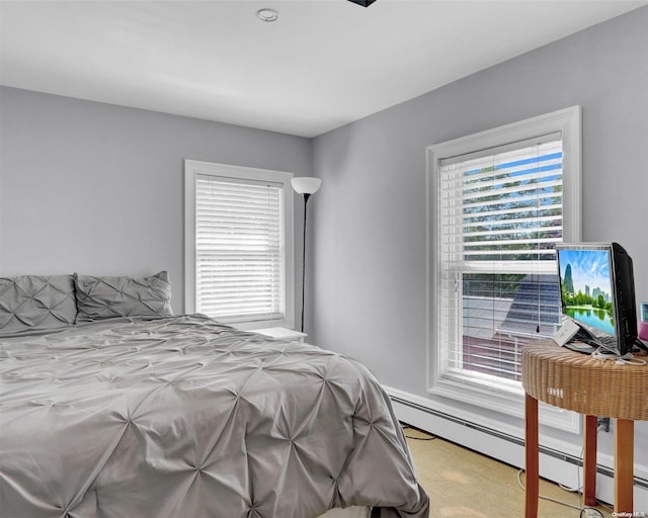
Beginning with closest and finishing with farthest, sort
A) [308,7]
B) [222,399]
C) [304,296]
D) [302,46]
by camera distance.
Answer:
[222,399]
[308,7]
[302,46]
[304,296]

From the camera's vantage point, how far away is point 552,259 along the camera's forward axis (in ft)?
9.05

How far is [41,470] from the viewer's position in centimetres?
117

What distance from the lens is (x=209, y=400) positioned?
1.50 metres

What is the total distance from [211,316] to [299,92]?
2.03m

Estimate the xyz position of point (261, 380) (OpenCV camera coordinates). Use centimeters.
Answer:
(-22, 43, 166)

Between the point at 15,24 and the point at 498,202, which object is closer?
the point at 15,24

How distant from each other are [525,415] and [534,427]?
60 millimetres

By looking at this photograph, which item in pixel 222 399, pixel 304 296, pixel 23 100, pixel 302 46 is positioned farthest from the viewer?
pixel 304 296

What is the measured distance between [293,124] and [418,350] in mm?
2292

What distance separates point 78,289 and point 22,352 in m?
1.15

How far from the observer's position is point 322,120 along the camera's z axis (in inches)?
165

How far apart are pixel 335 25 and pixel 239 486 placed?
7.40 feet

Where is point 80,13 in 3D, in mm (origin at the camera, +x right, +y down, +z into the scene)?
(-1242, -1252, 2398)

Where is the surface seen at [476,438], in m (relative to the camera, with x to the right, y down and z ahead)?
(0.99, 1.17, 3.06)

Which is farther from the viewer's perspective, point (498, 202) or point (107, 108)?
point (107, 108)

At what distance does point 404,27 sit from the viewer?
254 centimetres

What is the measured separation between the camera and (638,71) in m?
2.32

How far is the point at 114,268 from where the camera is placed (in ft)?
12.0

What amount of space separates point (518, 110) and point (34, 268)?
344 centimetres

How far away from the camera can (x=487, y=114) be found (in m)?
3.06

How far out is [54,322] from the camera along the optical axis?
3.00 meters

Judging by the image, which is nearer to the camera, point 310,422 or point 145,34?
point 310,422
